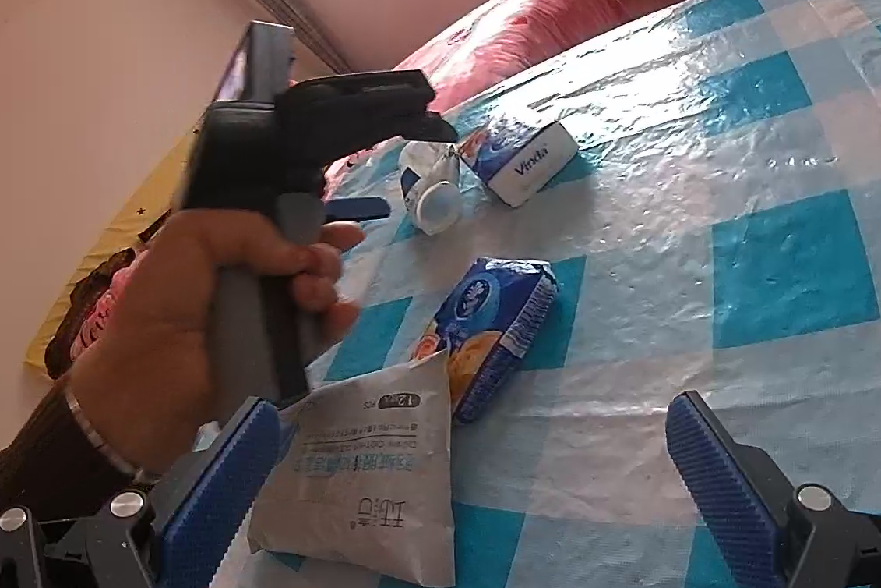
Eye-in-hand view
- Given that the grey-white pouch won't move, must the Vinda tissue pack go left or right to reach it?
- Left
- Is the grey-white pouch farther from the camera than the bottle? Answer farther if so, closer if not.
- Closer
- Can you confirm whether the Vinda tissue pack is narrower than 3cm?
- No
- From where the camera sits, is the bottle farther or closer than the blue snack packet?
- Farther
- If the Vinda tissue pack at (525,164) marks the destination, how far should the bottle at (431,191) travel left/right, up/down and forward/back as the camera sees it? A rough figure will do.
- Right 5cm, then up 1cm, then back 3cm
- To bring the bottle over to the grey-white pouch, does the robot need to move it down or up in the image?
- Down
